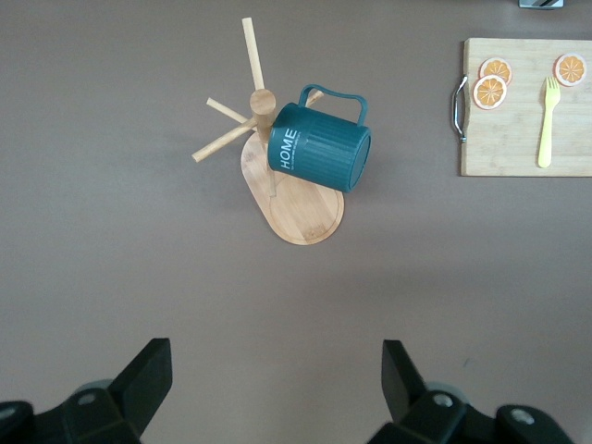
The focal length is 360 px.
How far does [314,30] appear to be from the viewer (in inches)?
24.20

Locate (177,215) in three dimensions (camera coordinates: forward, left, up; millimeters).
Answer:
(620, 211, 17)

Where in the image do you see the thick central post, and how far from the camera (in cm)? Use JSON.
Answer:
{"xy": [264, 102], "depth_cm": 33.7}

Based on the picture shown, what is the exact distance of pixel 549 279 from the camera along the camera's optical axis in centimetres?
67.3

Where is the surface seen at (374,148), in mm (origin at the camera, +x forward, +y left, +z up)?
(635, -133, 137)

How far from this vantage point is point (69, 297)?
61.6 centimetres

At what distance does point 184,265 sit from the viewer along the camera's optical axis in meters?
0.626

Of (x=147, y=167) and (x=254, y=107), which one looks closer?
(x=254, y=107)

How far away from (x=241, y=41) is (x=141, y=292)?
46.8cm

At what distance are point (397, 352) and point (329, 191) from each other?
0.500 metres

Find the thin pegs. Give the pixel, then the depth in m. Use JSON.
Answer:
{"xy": [252, 54], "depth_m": 0.359}

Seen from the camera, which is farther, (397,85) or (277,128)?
(397,85)

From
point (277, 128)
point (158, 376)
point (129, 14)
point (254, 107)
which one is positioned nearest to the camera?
point (158, 376)

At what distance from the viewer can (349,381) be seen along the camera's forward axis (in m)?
0.662

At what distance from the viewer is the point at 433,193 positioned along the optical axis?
64.7 cm

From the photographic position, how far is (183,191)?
0.618m

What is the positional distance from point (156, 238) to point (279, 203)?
0.222 m

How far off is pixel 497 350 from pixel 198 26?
2.610ft

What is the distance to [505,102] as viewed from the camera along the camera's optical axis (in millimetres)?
628
